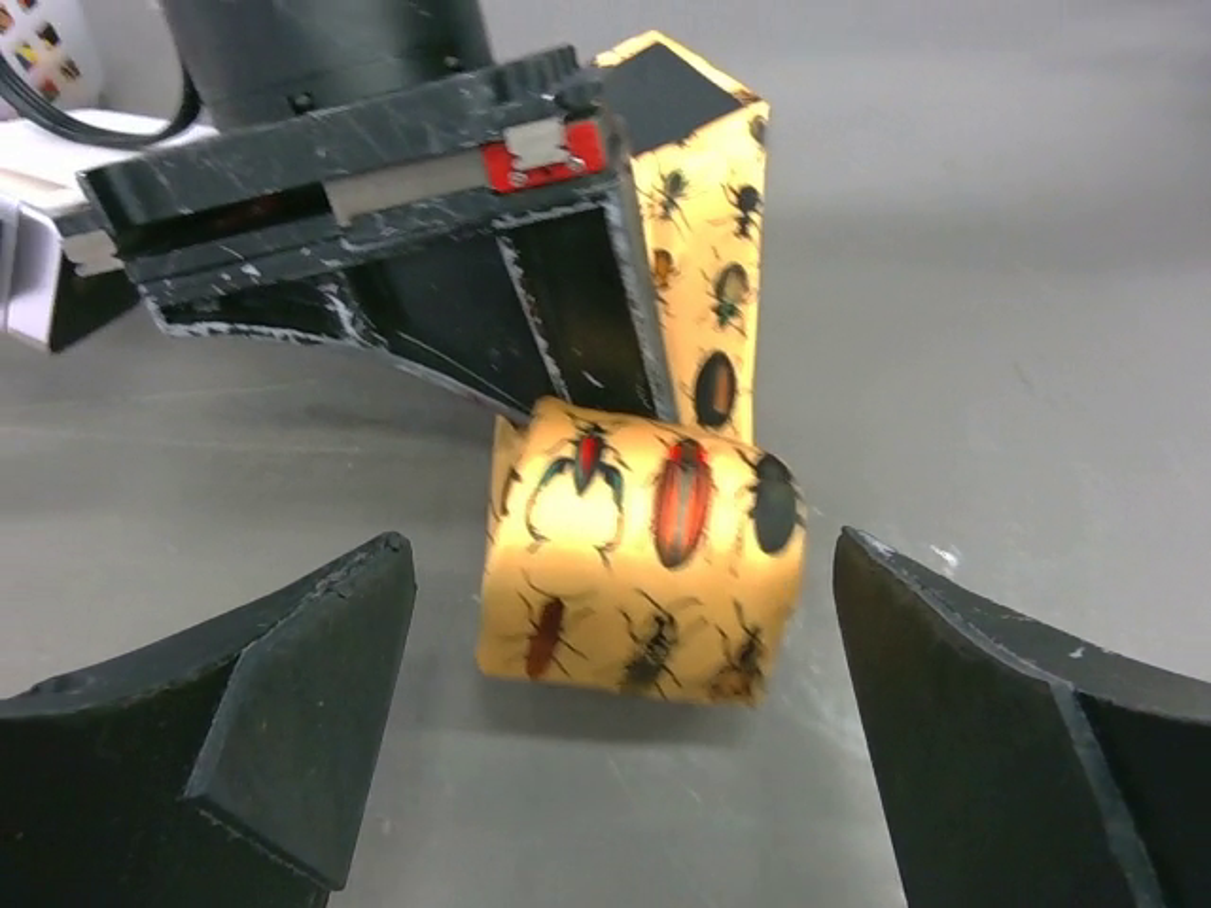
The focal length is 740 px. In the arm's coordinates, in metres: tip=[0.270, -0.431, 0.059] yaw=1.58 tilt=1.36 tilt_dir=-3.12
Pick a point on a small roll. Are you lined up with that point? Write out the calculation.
Small roll: pixel (649, 540)
Going straight down, the gripper lands at: (619, 550)
Gap right in the image: about 0.006 m
Gap up in the image: about -0.003 m
Image right, in the arm's axes = (cos(yaw), sin(yaw)) = (cos(1.58), sin(1.58)) = (-0.009, 1.000)
Image up, in the arm's axes = (-sin(yaw), cos(yaw)) = (-1.000, -0.009)
Move = gap right * image right + gap up * image up = 0.006 * (-0.009, 1.000) + (-0.003) * (-1.000, -0.009) = (0.003, 0.006) m
Goal = tip + move = (0.270, -0.431) + (0.003, 0.006) = (0.273, -0.425) m
Distance to move = sqrt(0.003^2 + 0.006^2) = 0.007 m
Lined up (within 0.02 m)? 0.007 < 0.02, so yes
